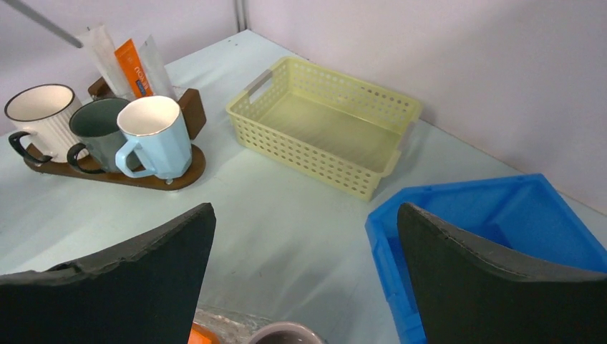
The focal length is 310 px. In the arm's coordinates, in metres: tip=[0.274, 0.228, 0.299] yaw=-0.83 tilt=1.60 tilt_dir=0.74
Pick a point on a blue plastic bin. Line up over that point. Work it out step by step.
Blue plastic bin: at (511, 209)
Spot straight below the gripper: (305, 326)
Error right in the picture: about 0.307 m
Error up in the picture: about 0.171 m
Picture right, in the arm's axes = (cos(yaw), sin(yaw)) = (cos(-0.83), sin(-0.83)) = (0.675, -0.738)
Picture up, in the arm's axes = (-sin(yaw), cos(yaw)) = (0.738, 0.675)
Move = error right * picture right + error up * picture up = 0.307 * (0.675, -0.738) + 0.171 * (0.738, 0.675) = (0.333, -0.111) m
New position = tip + move = (0.274, 0.228) + (0.333, -0.111) = (0.607, 0.117) m
Length of the move = sqrt(0.333^2 + (-0.111)^2) = 0.351 m
Lined up already (within 0.02 m)? 0.351 >= 0.02, so no
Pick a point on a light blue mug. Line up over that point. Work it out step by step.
Light blue mug: at (150, 121)
Spot straight below the gripper: (305, 326)
Error right in the picture: about -0.228 m
Error up in the picture: about 0.271 m
Picture right, in the arm's axes = (cos(yaw), sin(yaw)) = (cos(-0.83), sin(-0.83)) = (0.675, -0.738)
Picture up, in the arm's axes = (-sin(yaw), cos(yaw)) = (0.738, 0.675)
Move = error right * picture right + error up * picture up = -0.228 * (0.675, -0.738) + 0.271 * (0.738, 0.675) = (0.046, 0.351) m
New position = tip + move = (0.274, 0.228) + (0.046, 0.351) = (0.320, 0.579) m
Length of the move = sqrt(0.046^2 + 0.351^2) = 0.354 m
Lined up already (within 0.02 m)? 0.354 >= 0.02, so no
